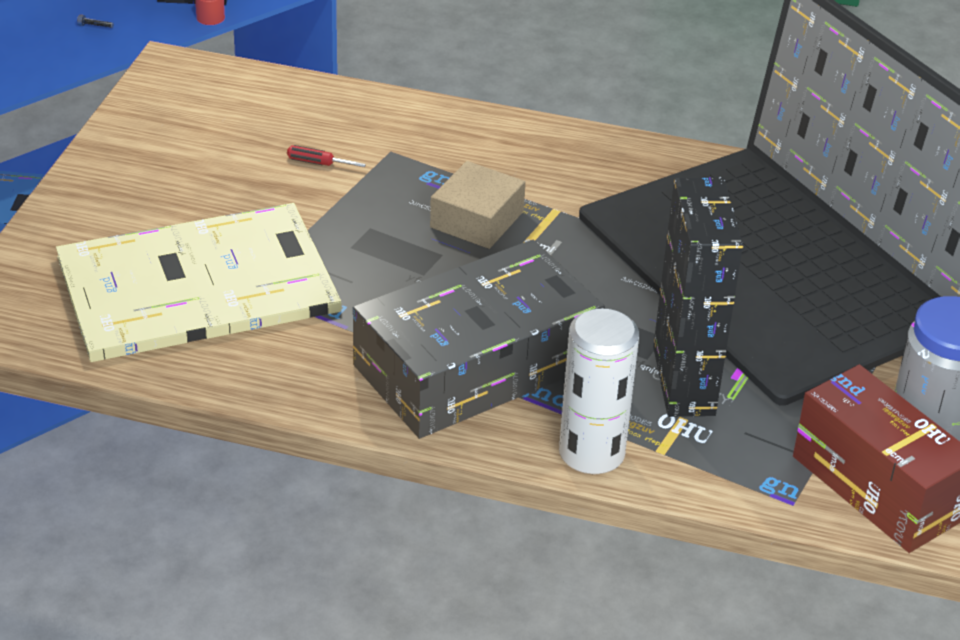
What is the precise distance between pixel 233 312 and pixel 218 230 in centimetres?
11.8

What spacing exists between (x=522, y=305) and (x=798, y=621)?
111.9 centimetres

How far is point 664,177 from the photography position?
5.906 ft

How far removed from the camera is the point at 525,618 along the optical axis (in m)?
2.513

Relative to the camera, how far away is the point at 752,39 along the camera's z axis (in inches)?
143.96

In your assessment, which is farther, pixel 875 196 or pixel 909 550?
pixel 875 196

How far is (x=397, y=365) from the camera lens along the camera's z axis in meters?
1.516

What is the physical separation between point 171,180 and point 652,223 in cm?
45.5

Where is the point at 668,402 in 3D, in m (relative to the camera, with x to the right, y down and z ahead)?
(0.155, 0.068, 1.554)

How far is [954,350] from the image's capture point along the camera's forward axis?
1.436 metres

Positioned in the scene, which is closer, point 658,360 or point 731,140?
point 658,360

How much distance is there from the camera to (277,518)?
8.649 feet

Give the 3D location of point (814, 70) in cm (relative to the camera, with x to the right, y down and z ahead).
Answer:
(30.7, -22.9, 173.6)

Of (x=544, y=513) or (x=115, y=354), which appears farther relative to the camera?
(x=544, y=513)

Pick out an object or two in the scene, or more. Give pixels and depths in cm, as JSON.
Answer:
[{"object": "book", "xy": [195, 281], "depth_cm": 165.6}, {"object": "can", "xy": [598, 390], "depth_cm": 144.3}]

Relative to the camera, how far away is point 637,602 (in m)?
2.541

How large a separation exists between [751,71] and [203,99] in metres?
1.866

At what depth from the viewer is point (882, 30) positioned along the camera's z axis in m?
3.700
